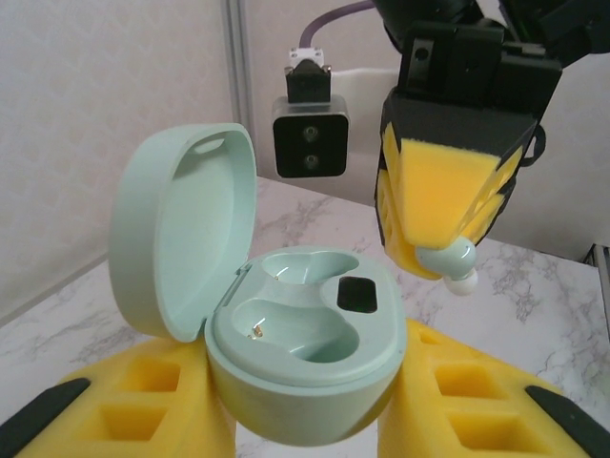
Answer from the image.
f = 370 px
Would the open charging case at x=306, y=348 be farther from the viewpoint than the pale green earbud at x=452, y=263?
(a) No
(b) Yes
a
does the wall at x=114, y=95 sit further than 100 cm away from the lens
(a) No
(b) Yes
a
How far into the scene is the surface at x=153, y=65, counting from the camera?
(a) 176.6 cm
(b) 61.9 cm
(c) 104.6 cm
b
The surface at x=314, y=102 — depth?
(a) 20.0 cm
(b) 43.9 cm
a
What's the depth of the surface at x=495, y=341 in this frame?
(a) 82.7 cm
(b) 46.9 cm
b
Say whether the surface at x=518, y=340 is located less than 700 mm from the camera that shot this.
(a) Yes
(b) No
a
